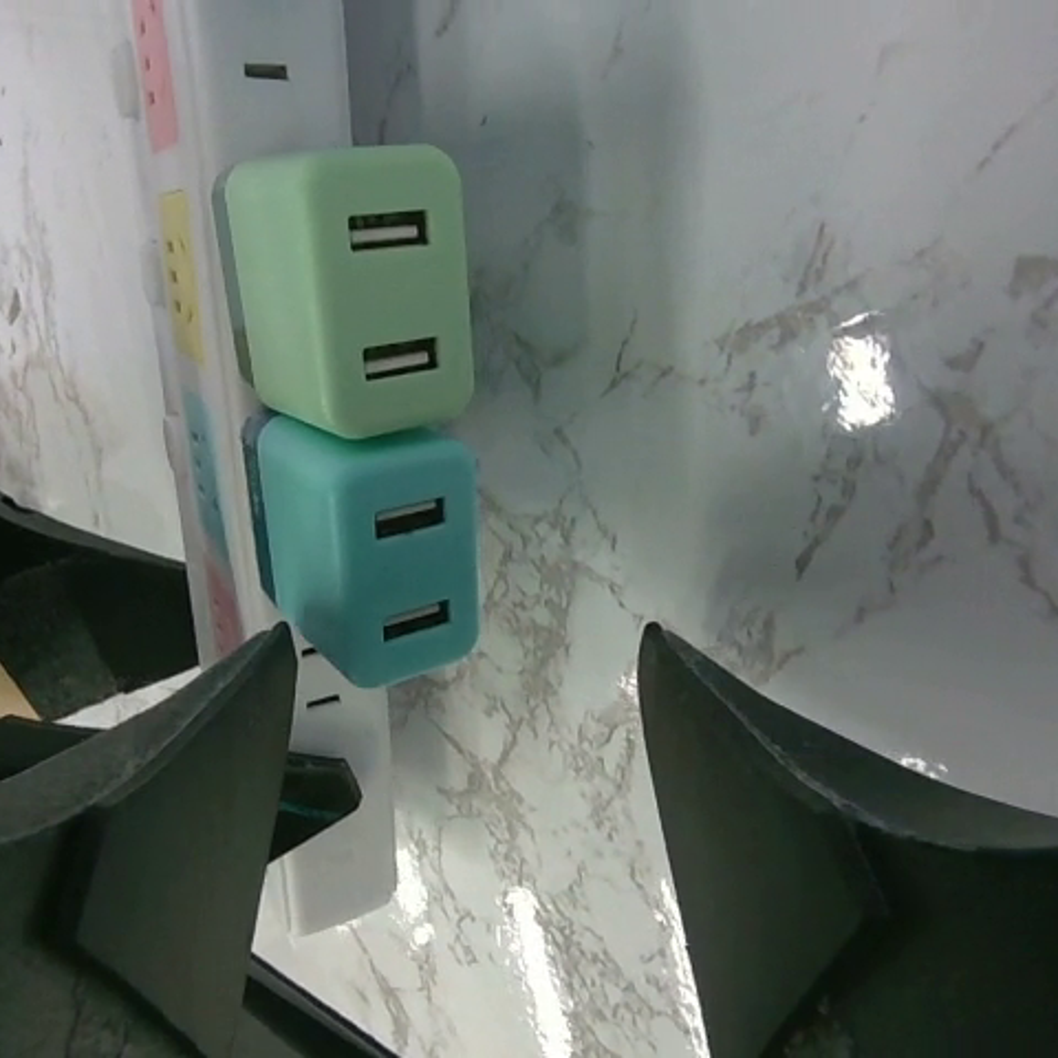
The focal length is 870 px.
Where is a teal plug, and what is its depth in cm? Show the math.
Position in the image: (371, 552)
Opposite edges: (361, 441), (361, 686)
Span in pixels = 686 - 441 = 245 px
Actual span: about 4.1 cm
Distance = focal length * actual span / span in pixels = 870 * 4.1 / 245 = 14.6 cm
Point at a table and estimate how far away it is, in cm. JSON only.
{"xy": [924, 331], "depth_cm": 11.8}
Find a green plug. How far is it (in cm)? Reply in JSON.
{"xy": [349, 287], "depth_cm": 12.3}
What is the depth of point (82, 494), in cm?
38.3
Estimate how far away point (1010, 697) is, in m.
0.122
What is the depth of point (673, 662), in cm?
12.8
